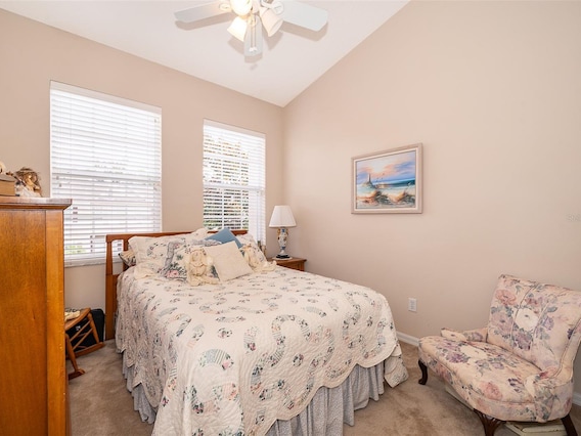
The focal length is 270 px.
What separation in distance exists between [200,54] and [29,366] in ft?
9.88

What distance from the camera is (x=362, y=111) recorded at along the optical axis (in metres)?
3.08

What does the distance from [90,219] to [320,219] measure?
253 centimetres

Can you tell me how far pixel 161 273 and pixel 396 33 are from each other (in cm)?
321

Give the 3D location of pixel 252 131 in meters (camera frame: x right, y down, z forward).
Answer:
(-0.54, -1.19, 3.71)

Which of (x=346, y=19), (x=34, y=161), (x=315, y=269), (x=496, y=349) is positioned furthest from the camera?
(x=315, y=269)

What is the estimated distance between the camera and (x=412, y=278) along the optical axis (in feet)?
8.92

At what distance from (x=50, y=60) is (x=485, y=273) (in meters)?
4.09

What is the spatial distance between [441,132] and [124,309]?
121 inches

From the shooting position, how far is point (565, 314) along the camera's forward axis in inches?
62.7

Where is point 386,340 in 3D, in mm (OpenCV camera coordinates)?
(639, 826, 1874)

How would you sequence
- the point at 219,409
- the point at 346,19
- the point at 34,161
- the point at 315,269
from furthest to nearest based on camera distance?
the point at 315,269 → the point at 346,19 → the point at 34,161 → the point at 219,409

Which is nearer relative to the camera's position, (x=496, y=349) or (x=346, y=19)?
(x=496, y=349)

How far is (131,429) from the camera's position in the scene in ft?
4.99

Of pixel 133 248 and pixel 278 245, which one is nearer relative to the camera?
pixel 133 248

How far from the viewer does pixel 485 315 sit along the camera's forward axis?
2.30 m

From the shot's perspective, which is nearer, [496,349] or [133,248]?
[496,349]

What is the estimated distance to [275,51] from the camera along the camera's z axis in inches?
116

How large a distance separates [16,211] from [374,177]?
9.19 ft

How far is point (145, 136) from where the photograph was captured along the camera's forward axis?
2804 millimetres

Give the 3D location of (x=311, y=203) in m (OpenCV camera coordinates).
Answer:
(0.27, -0.20, 3.68)

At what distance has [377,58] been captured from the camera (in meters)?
2.93

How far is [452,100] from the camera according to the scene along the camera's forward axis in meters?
2.43
